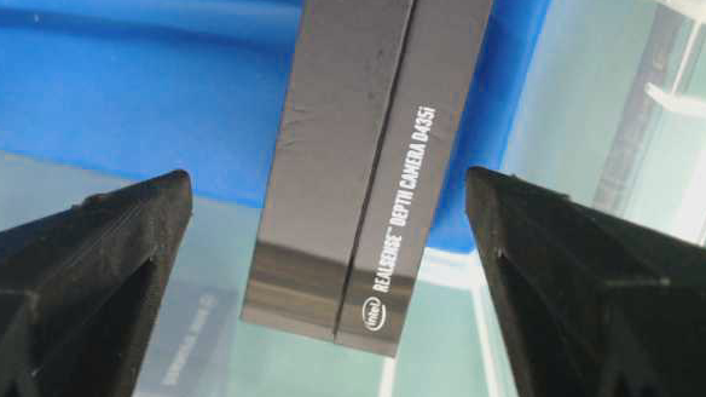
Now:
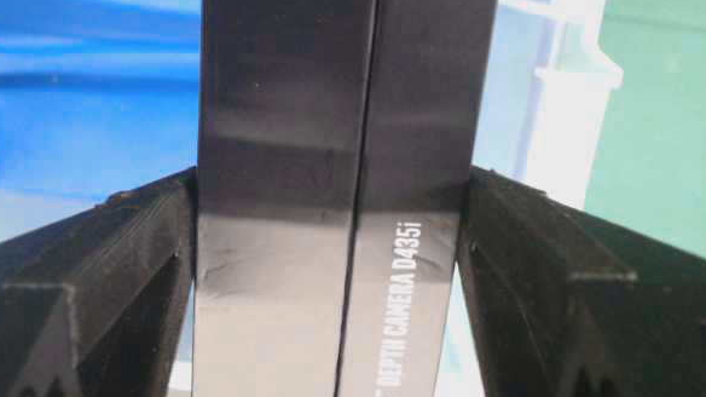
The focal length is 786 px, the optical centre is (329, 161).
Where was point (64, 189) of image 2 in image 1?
[50, 149]
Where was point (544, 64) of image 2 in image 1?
[662, 81]
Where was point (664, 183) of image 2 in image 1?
out of view
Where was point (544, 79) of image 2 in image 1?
[661, 103]
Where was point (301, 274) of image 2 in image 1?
out of view
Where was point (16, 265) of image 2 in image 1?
on the gripper
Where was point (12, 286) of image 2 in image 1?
on the gripper
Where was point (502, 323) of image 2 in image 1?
on the gripper
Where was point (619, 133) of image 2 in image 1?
out of view
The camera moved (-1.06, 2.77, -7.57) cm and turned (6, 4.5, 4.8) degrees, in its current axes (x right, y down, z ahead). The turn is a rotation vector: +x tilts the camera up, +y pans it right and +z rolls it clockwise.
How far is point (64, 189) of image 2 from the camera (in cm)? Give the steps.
Same point in image 1: (50, 149)
Lens distortion: small
Corrected for the turn = (50, 149) rotated by (-6, -4.5, -4.8) degrees = (-20, 259)
Parallax in x = -20 - 64 = -84 px
Pixels from centre = -20 - 329 = -349 px
Depth = (focal length * move right - pixels from centre * move ahead) / parallax = (786 * (-1.06) - (-349) * (-7.57)) / (-84) = (-833.16 - 2641.93) / (-84) = -3475.09 / (-84) = 41.4 cm
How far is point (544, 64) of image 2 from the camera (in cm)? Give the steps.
Same point in image 1: (662, 81)
Lens distortion: small
Corrected for the turn = (662, 81) rotated by (-6, -4.5, -4.8) degrees = (585, 141)
Parallax in y = 141 - 64 = 77 px
Pixels from centre = 141 - 161 = -20 px
Depth = (focal length * move down - pixels from centre * move ahead) / parallax = (786 * 2.77 - (-20) * (-7.57)) / 77 = (2177.22 - 151.4) / 77 = 2025.82 / 77 = 26.3 cm
